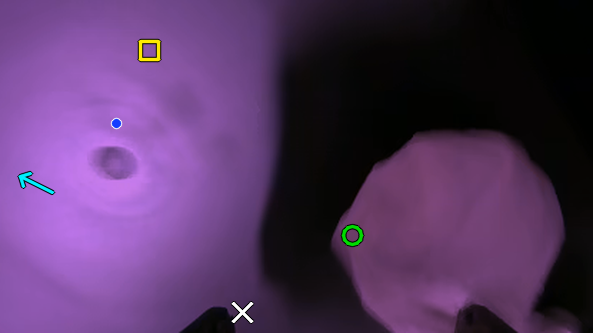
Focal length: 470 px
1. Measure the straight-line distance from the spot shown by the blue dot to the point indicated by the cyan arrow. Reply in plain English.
Approximately 2.7 centimetres.
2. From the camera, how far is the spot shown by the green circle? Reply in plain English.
10.1 centimetres or so.
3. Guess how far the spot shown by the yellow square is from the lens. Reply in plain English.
Its depth is about 9.3 centimetres.
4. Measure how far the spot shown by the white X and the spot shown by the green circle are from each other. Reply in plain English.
Roughly 3.8 centimetres in a straight line.
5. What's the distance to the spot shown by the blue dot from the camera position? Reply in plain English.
About 10.0 centimetres.
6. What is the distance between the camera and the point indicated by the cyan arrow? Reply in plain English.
Roughly 10.7 centimetres from the viewpoint.
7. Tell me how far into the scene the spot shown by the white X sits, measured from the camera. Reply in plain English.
Around 11.9 centimetres.
